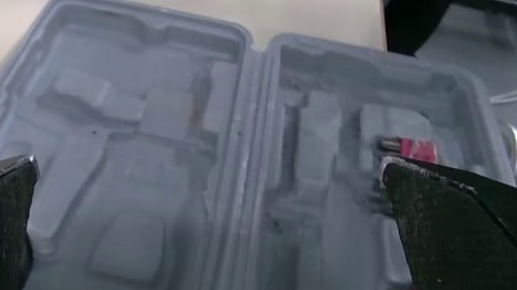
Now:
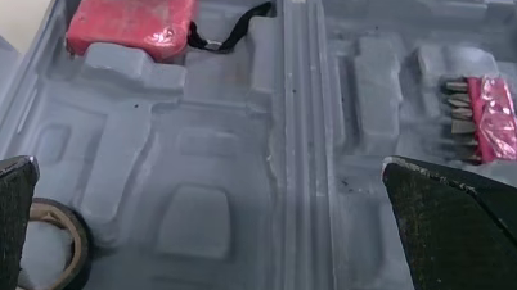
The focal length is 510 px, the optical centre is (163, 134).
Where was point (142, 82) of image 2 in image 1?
[102, 111]
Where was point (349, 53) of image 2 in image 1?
[298, 104]
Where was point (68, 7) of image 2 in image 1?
[46, 33]
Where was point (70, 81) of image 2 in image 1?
[35, 103]
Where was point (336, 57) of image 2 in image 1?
[285, 106]
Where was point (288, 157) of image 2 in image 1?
[223, 194]
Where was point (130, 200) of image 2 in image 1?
[73, 219]
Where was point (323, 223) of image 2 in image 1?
[243, 259]
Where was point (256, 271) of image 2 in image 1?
out of view
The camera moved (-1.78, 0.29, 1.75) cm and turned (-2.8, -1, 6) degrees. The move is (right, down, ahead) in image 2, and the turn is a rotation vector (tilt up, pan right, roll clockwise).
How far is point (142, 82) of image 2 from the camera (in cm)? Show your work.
Match in image 1: (102, 111)
Lens distortion: small
Corrected for the turn = (102, 111) rotated by (2.8, 1, -6) degrees = (107, 92)
Parallax in x = 107 - 142 = -35 px
Pixels from centre = 107 - 163 = -56 px
Depth = (focal length * move right - pixels from centre * move ahead) / parallax = (510 * (-1.78) - (-56) * 1.75) / (-35) = (-907.8 - (-98)) / (-35) = -809.8 / (-35) = 23.1 cm
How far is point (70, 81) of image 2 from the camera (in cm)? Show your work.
Match in image 1: (35, 103)
Lens distortion: small
Corrected for the turn = (35, 103) rotated by (2.8, 1, -6) degrees = (40, 91)
Parallax in x = 40 - 70 = -30 px
Pixels from centre = 40 - 163 = -123 px
Depth = (focal length * move right - pixels from centre * move ahead) / parallax = (510 * (-1.78) - (-123) * 1.75) / (-30) = (-907.8 - (-215.25)) / (-30) = -692.55 / (-30) = 23.1 cm
